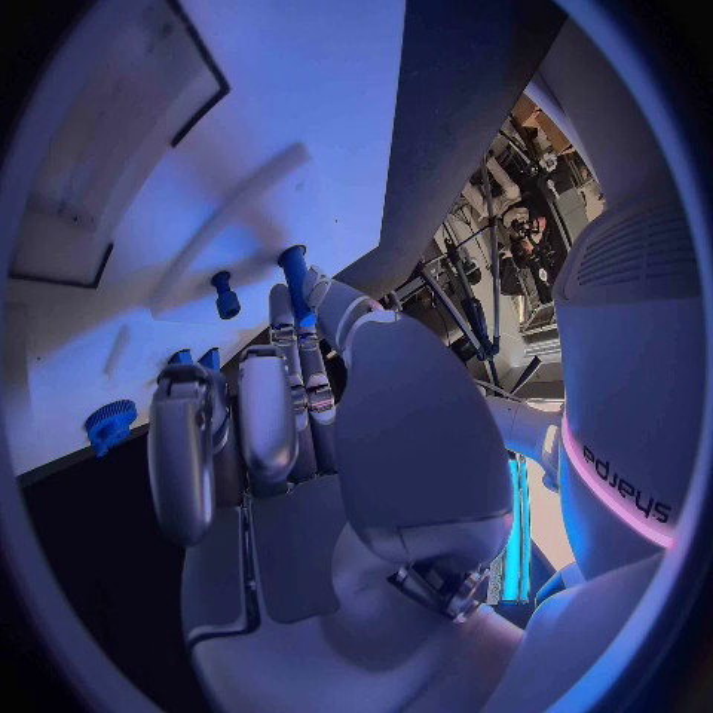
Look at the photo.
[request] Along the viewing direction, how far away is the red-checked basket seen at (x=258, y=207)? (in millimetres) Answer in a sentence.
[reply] I don't see any red-checked basket in this image.
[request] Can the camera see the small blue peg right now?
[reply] yep
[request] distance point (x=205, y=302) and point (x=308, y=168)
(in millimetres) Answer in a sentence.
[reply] It's about 93 mm.
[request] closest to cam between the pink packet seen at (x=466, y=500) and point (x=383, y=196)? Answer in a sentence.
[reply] I can't find the pink packet in this picture.
